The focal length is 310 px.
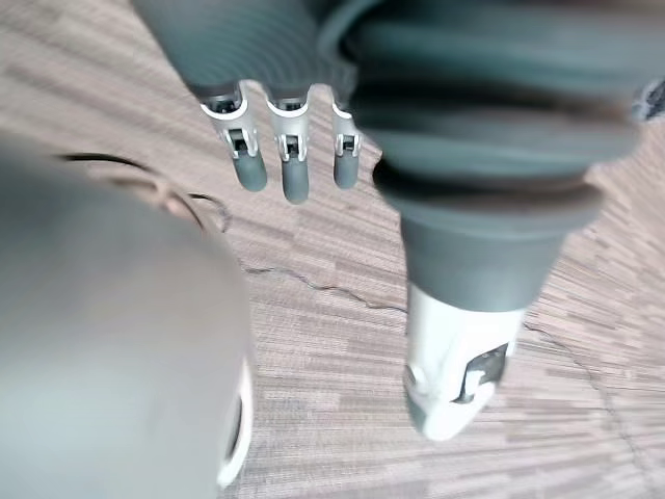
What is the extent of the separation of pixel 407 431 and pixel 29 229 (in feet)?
2.664

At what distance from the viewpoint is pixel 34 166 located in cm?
12.5

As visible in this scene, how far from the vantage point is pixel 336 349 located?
681mm

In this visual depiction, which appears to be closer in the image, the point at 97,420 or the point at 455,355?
the point at 455,355

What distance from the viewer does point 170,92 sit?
1.852ft

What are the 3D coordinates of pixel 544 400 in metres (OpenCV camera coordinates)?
(0.682, 0.473, 1.042)

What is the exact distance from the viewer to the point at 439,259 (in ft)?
0.219

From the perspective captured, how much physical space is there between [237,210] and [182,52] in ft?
1.831

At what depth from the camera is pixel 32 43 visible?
0.472 m

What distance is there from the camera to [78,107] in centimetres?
49.4

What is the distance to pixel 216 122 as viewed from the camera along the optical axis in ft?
0.401

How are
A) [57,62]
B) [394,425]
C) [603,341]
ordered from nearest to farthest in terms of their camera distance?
[57,62] < [394,425] < [603,341]

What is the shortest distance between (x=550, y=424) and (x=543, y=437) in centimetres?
5.2

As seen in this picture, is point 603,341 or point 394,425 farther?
point 603,341

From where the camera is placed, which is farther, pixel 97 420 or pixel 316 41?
pixel 97 420

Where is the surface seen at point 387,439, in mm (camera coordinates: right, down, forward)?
(108, 412, 717)

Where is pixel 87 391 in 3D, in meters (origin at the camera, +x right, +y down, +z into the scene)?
(-0.091, 0.048, 0.114)

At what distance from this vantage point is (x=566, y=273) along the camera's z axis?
1223 mm

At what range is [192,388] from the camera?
14.7 cm

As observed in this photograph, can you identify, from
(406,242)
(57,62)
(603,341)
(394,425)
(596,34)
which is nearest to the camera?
(596,34)

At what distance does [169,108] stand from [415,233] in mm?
640

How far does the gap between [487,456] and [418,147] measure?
107.8 cm

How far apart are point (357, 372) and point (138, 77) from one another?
2.307 ft
